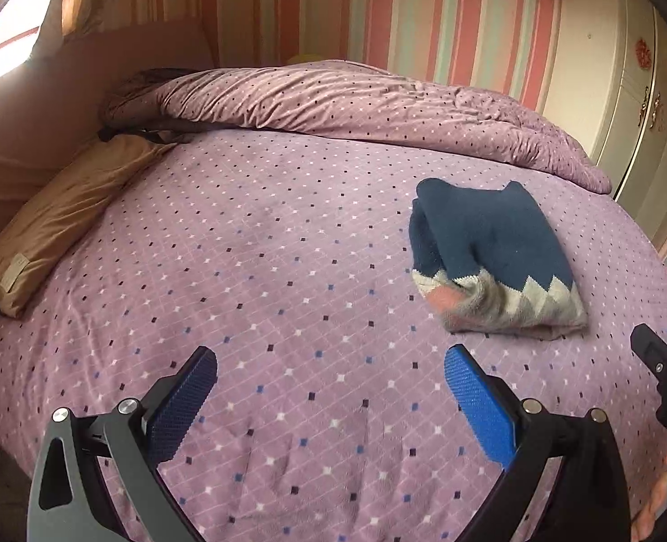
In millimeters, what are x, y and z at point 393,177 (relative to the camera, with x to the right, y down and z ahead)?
(134, -206, 585)

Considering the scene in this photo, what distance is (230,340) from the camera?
0.295 m

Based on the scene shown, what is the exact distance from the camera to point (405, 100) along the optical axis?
0.712 meters

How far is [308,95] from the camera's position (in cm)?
68.2

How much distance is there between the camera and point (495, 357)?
0.294 meters

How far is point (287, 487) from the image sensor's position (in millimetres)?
192

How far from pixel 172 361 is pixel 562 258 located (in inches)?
20.56

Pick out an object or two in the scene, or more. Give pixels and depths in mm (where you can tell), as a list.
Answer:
- bedspread (261,275): 369 mm
- rumpled purple duvet (351,99): 688 mm
- tan pillow (57,220)

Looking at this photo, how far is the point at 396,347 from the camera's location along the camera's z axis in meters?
0.303

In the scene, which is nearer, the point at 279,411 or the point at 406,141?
the point at 279,411

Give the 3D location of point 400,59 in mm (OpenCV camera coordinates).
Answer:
(399, -1231, 1249)

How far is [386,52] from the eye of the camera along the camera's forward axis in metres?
1.230

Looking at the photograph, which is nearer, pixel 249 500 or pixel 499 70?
pixel 249 500

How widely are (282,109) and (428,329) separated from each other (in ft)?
2.265

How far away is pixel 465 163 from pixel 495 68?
1.219m

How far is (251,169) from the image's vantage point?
0.588m

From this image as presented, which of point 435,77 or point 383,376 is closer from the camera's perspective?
point 383,376

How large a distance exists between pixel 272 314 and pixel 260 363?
0.065 meters
